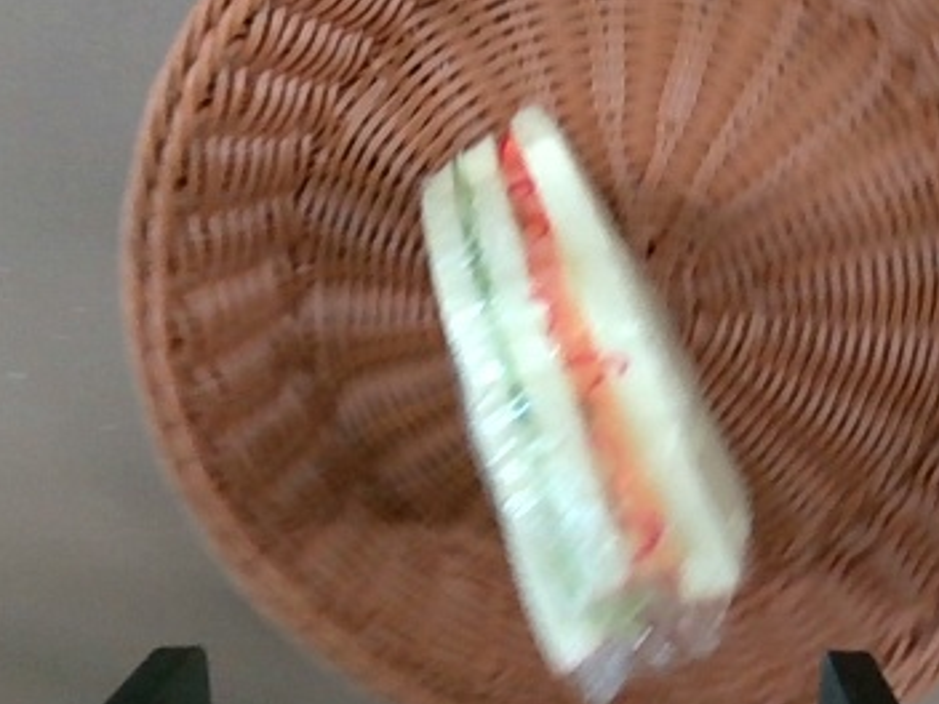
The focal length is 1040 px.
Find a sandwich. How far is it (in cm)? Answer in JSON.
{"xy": [577, 404], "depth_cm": 25.7}
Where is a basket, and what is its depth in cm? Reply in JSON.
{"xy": [916, 214], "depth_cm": 32.1}
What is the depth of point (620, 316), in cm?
26.5
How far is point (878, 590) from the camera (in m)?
0.335
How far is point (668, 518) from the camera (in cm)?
24.1
